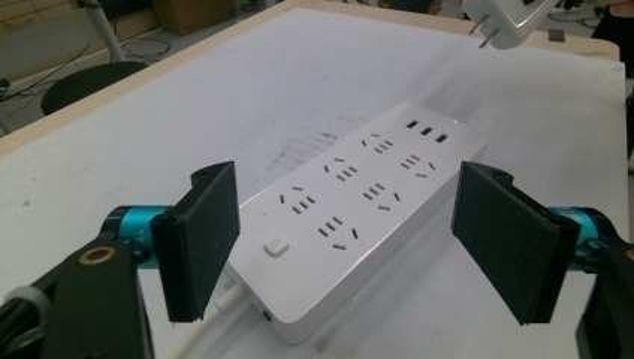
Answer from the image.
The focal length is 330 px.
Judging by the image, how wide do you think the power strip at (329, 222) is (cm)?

8.9

